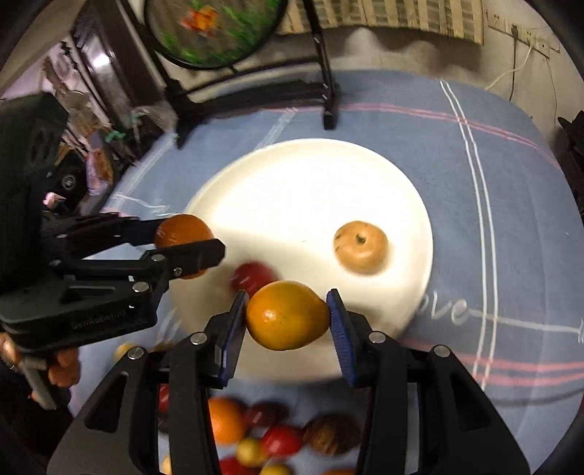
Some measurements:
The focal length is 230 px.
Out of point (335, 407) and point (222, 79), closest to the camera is point (335, 407).
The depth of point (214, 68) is 32.2cm.
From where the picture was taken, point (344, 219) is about 21.4cm away.
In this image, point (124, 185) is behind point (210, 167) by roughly 7.3cm.
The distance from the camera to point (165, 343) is 19.8cm.
